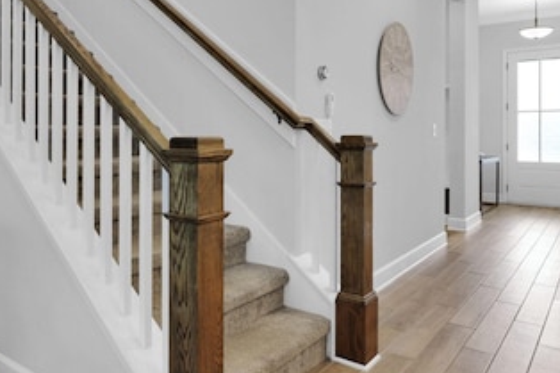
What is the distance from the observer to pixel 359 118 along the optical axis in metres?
3.40

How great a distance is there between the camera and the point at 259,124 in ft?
9.00

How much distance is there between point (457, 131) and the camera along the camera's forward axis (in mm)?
5776

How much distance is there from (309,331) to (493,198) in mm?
6651

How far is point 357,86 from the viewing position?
335cm

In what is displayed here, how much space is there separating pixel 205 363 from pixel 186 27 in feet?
5.84

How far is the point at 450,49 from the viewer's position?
5.80 m

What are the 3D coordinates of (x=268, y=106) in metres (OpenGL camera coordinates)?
(-0.06, 0.41, -2.57)

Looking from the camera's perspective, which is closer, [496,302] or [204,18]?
[204,18]

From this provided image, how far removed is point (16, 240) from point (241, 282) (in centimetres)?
102

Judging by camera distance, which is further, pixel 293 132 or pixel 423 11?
pixel 423 11

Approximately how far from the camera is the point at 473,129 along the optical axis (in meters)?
5.96

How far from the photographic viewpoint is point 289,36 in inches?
103

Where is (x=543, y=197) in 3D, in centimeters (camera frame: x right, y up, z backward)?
(383, -11, -803)

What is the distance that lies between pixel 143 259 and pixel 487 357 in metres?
1.85

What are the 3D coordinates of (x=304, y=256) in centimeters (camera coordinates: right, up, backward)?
(11, -35, -275)

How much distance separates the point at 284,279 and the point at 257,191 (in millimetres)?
481

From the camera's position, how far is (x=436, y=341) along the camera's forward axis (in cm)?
284

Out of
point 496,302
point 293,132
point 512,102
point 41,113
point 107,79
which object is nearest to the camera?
point 107,79

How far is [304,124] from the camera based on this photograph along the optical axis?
250 centimetres

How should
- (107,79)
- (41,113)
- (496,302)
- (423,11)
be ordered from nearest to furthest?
(107,79), (41,113), (496,302), (423,11)

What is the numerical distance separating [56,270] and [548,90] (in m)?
7.92

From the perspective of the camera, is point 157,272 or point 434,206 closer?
point 157,272
